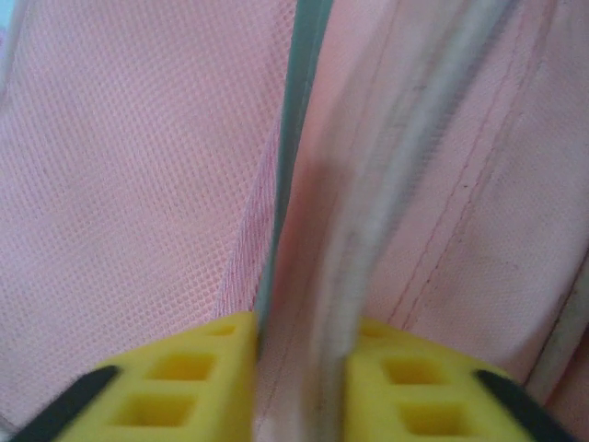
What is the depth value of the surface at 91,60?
about 111 millimeters
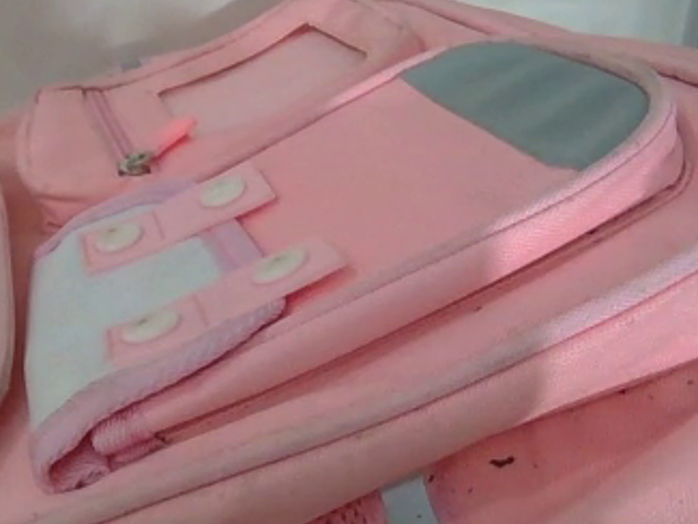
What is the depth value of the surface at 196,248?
about 226 millimeters
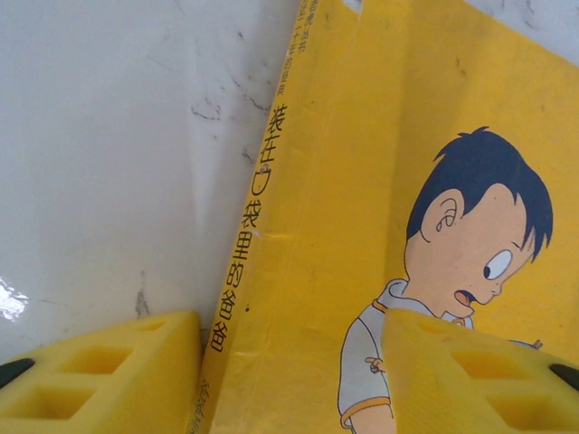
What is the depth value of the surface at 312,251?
about 81 millimeters
